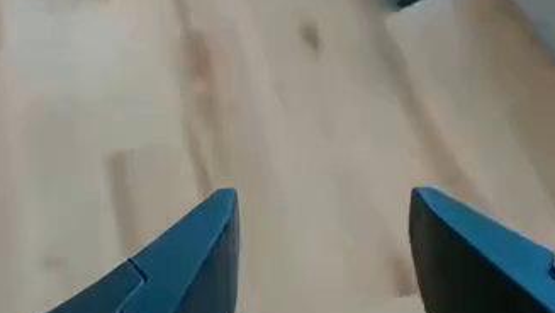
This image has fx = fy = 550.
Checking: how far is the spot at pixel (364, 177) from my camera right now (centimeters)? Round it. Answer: 29 cm.
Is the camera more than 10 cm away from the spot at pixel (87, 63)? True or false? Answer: True.
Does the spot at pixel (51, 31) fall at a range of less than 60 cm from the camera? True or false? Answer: True.
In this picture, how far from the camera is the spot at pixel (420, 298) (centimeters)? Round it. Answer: 26 cm.
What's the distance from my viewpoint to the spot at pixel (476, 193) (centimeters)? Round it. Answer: 29 cm.
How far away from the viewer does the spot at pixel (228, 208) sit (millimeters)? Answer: 95 mm.
